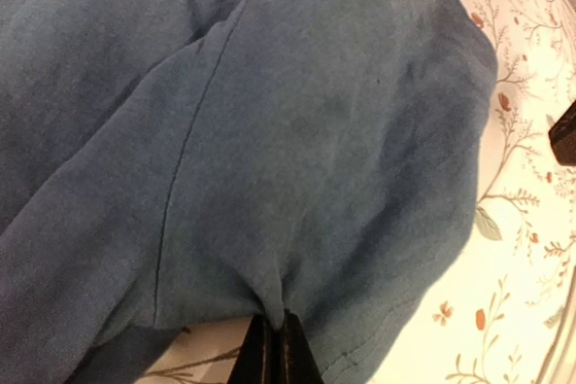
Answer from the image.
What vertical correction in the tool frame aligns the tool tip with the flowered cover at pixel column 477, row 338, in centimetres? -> 3.5 centimetres down
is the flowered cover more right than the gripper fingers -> yes
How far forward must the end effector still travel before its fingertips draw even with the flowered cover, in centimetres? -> 0.6 centimetres
